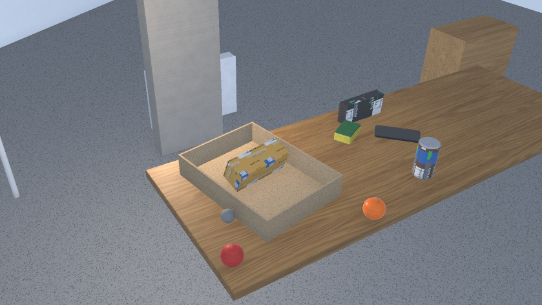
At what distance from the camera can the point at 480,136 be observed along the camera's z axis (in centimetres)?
178.2

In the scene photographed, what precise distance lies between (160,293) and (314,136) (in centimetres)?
94.7

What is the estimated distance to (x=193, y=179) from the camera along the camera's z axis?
1.50 metres

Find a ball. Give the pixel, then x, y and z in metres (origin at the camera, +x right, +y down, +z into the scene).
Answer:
(227,216), at (-0.117, 0.172, 1.349)

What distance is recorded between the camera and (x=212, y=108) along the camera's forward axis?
9.600ft

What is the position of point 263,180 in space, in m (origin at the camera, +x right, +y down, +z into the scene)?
(-0.024, 0.086, 1.531)

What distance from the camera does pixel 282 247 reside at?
51.18 inches

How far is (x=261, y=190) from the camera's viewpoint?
4.886 feet

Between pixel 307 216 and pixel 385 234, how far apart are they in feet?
3.67

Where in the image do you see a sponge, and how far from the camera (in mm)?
(347, 132), 1714 mm

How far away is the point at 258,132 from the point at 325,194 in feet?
1.20

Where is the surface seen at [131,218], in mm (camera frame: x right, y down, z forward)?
(-688, 326, 2452)

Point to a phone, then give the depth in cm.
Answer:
(397, 134), 176.4 cm

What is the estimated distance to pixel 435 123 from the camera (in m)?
1.85

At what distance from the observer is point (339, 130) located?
172.0cm

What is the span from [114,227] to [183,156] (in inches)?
41.80

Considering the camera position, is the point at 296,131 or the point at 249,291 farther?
the point at 296,131

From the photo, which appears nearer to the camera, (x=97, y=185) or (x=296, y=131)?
(x=296, y=131)

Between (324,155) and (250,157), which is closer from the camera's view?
(250,157)

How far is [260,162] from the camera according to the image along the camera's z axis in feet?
4.87

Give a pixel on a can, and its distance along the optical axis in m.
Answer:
[426,157], 1.511 m
